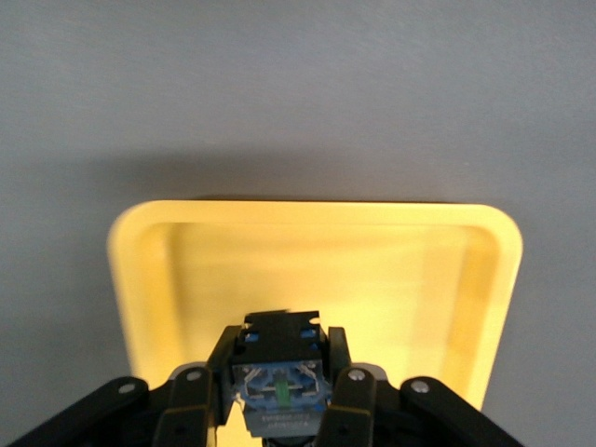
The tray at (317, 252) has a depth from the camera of 26.7 cm.
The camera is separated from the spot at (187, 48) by 22.1 cm.
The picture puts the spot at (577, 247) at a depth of 27.2 cm.
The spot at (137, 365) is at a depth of 26.3 cm.
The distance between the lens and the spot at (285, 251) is 26.6 cm.
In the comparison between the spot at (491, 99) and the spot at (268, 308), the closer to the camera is the spot at (491, 99).
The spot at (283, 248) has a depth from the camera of 26.5 cm.
